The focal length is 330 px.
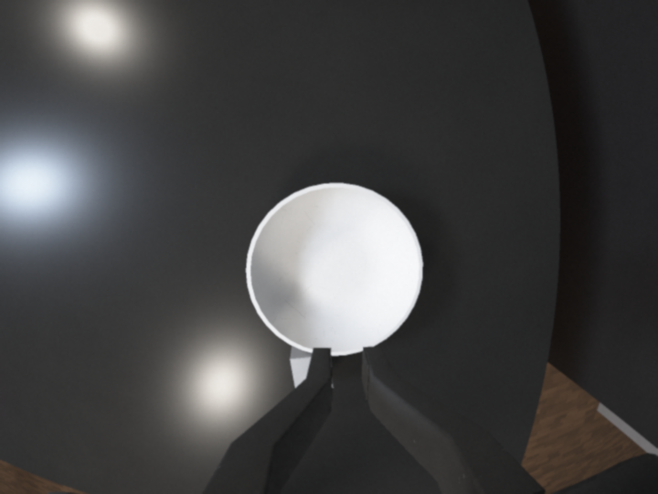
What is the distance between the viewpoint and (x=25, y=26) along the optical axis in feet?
0.727

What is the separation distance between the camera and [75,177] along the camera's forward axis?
0.849 ft

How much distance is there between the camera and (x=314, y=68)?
25.7 centimetres

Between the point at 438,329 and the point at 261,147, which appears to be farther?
the point at 438,329

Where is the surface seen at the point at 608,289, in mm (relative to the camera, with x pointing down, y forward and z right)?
(79, 458, 516)

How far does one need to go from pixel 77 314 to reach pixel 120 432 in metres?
0.156

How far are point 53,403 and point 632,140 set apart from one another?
94.4 centimetres

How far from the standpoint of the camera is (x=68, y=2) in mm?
224

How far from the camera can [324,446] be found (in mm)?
313

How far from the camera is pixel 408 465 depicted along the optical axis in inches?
12.73

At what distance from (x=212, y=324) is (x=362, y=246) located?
15.3 centimetres

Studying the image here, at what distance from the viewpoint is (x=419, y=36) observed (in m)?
0.255

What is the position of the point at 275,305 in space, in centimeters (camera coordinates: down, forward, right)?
(4.8, 26.7, -4.4)

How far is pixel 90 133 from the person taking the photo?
25.3cm

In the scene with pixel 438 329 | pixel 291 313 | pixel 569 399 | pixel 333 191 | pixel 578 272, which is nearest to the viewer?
pixel 333 191

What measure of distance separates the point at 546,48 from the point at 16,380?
3.665ft

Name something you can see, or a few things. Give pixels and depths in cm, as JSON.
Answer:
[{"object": "bowl", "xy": [334, 268], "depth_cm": 27.9}]

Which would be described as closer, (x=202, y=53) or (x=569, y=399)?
(x=202, y=53)
